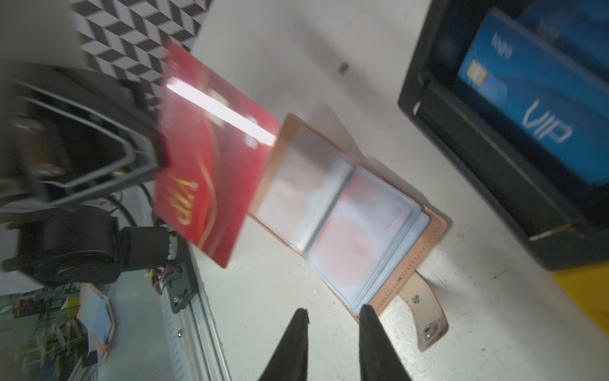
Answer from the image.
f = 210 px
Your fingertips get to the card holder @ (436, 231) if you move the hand 8.2 centimetres right, 0.3 centimetres up and 6.1 centimetres forward.
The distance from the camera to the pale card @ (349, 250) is 17.5 centimetres.
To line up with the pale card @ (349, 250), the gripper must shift right.
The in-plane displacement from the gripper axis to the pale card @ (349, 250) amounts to 2.6 centimetres right and 2.7 centimetres down.
